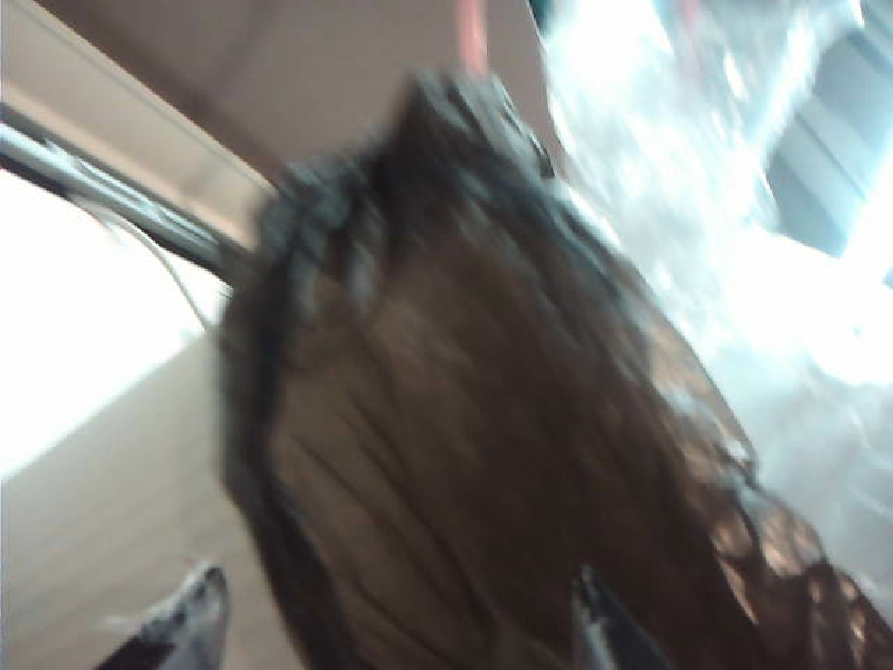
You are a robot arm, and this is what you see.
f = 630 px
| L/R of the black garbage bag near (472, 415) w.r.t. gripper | right |
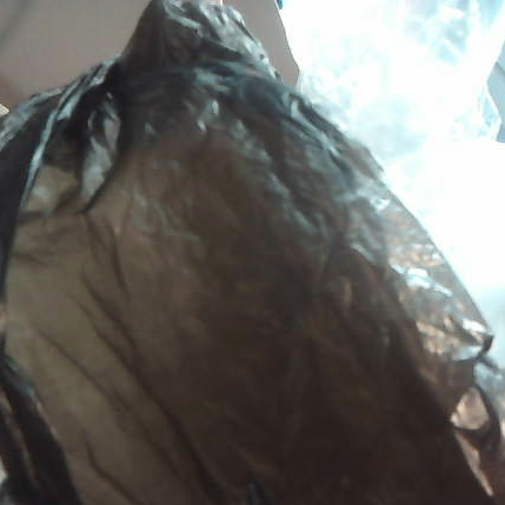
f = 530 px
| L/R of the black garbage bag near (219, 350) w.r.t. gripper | right |
